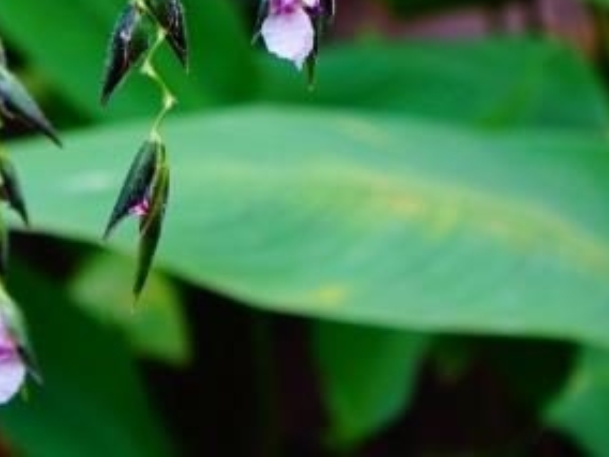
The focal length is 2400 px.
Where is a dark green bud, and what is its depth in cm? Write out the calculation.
Position in the image: (151, 226)
Endpoints: (136, 299), (166, 164)
Size in the image = √((166 − 136)² + (299 − 164)²) = 138 px
Actual size ≈ 1.9 cm
Depth = focal length × actual size ÷ size in the image = 2400 × 1.9 ÷ 138 = 33.0 cm
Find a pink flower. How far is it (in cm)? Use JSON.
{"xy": [292, 16], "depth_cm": 32.1}
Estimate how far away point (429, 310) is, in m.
0.533
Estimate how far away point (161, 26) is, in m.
0.330
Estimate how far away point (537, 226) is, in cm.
56.8
